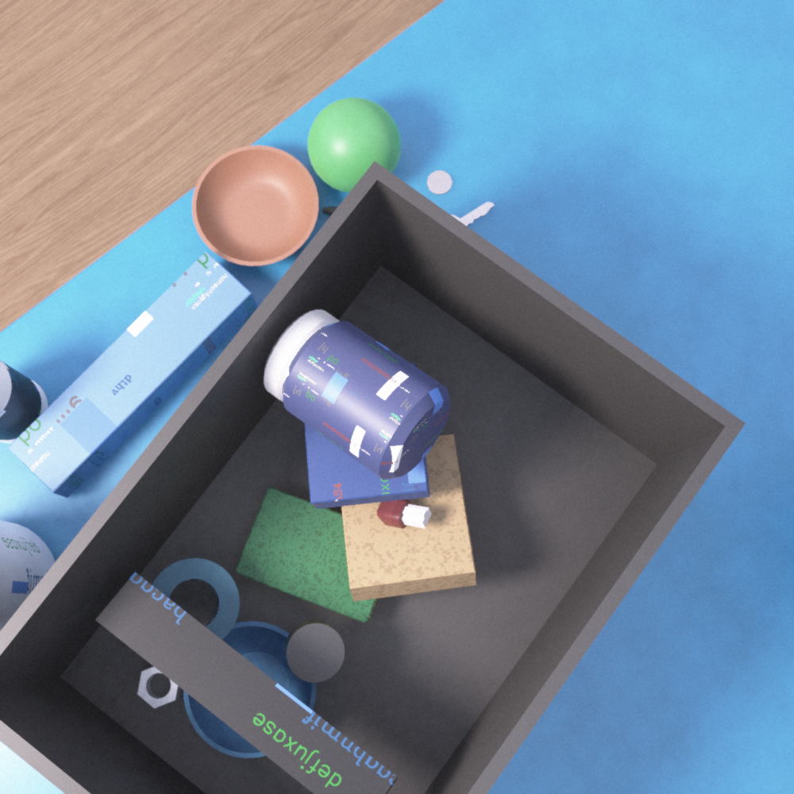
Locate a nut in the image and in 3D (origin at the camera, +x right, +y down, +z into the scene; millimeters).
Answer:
(150, 695), at (-164, 199, 753)

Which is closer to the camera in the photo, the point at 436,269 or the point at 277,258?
the point at 436,269

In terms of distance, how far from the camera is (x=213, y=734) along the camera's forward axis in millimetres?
735

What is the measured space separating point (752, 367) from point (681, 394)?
20.2 centimetres

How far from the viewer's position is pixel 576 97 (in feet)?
2.790

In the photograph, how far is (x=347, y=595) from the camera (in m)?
0.752

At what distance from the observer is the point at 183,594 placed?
77.8 cm

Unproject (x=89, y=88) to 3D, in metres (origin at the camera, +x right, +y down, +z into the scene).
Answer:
(-0.434, -0.435, 1.592)

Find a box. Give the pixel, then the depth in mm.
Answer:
(240, 693), 652 mm

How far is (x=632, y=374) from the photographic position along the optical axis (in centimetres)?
66.0

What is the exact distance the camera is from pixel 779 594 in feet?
2.565

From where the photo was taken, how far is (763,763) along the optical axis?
2.496ft

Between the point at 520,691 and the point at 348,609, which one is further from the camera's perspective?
the point at 348,609

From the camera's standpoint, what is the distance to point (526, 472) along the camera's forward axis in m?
0.794

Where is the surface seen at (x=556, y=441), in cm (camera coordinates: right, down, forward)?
(11.3, 3.1, 79.9)

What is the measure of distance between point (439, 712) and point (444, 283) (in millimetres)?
290

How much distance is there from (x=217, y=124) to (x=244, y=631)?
100.1 cm

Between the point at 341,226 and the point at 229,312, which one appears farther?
the point at 229,312

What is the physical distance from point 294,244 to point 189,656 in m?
0.304
